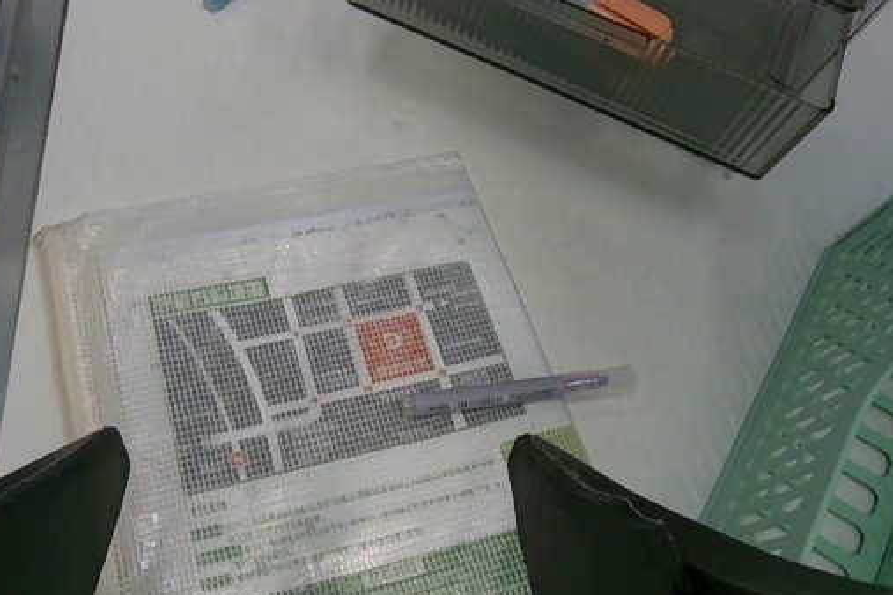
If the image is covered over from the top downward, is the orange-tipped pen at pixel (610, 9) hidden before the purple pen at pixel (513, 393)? Yes
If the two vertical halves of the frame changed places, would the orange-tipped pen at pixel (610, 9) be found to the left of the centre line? Yes
